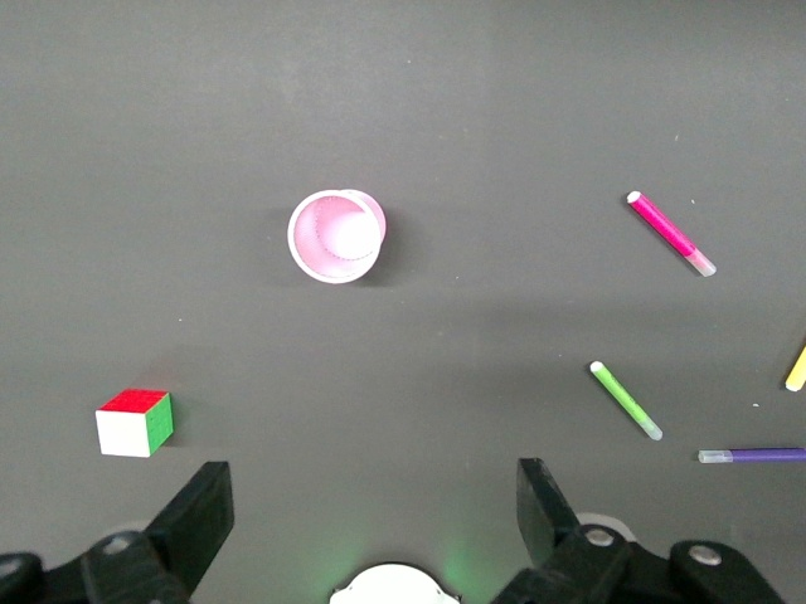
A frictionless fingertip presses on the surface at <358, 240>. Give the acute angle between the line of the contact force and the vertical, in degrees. Around 0°
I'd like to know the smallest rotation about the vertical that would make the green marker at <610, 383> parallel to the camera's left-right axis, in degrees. Around 46°
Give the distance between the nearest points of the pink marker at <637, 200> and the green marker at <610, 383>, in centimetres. Around 15.1cm
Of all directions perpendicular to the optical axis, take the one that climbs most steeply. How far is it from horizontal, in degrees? Around 15°
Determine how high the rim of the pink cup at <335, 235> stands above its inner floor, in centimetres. Around 8.6cm
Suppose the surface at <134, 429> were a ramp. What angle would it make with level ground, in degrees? Around 2°
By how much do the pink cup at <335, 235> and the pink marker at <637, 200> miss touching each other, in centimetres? Around 26.6cm
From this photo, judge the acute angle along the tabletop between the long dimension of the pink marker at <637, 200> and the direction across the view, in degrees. Around 41°
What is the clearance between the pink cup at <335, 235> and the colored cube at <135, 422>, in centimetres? Around 27.3cm
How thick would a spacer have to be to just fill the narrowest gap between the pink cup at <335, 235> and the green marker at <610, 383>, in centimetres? Around 28.5cm
